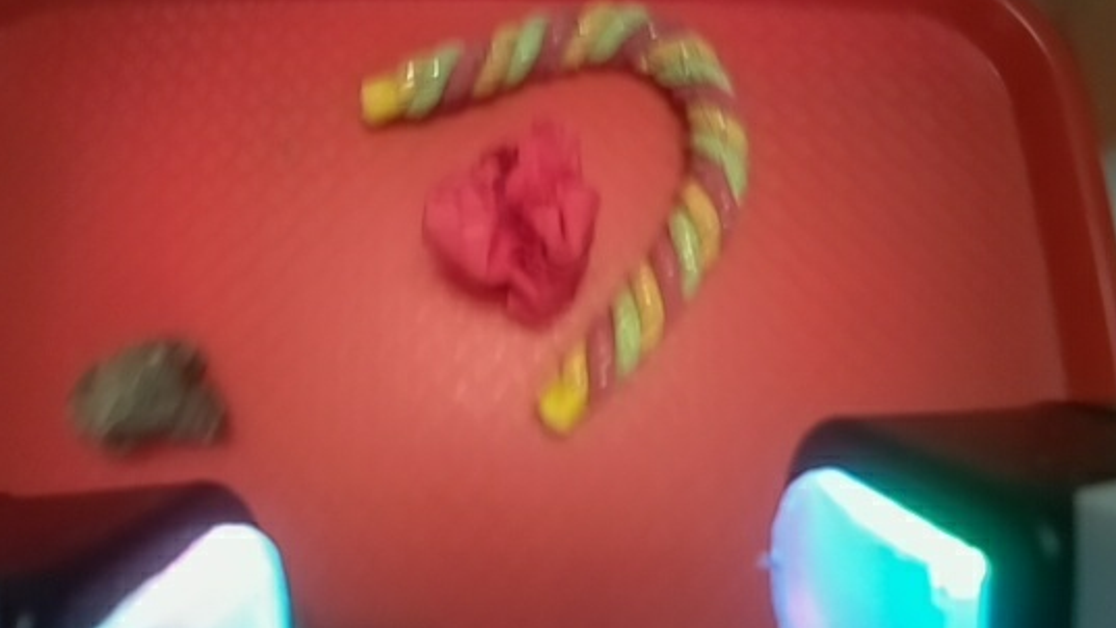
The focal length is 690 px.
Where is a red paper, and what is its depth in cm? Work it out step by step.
Pixel: (512, 225)
Edge pixels: (479, 158), (572, 296)
Size in pixels = √((572 - 479)² + (296 - 158)²) = 166 px
Actual size ≈ 4.5 cm
Distance = focal length × actual size / size in pixels = 690 × 4.5 / 166 = 18.7 cm
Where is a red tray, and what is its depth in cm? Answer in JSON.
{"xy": [142, 157], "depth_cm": 21.8}
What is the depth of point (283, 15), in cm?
23.0
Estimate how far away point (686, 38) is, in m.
0.218
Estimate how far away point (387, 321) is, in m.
0.207
